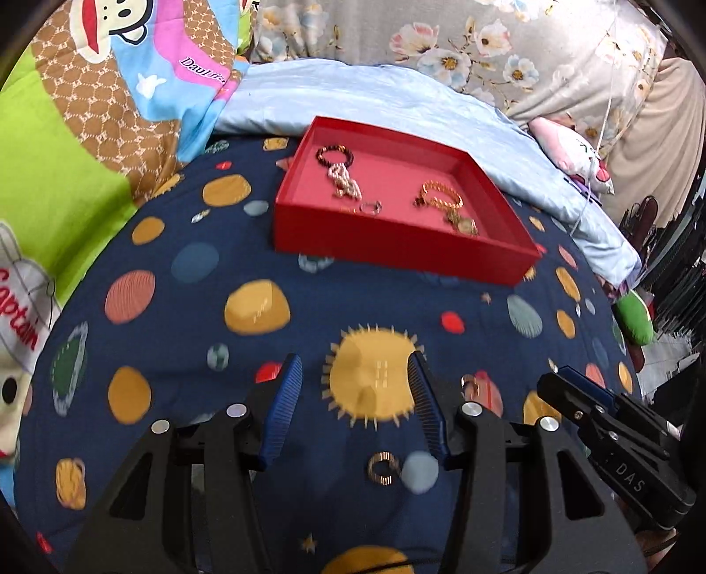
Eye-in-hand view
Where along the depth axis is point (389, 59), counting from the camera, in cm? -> About 80.5 centimetres.
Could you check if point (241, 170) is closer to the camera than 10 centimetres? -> No.
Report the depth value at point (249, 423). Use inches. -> About 2.8 inches.
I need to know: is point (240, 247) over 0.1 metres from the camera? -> Yes.
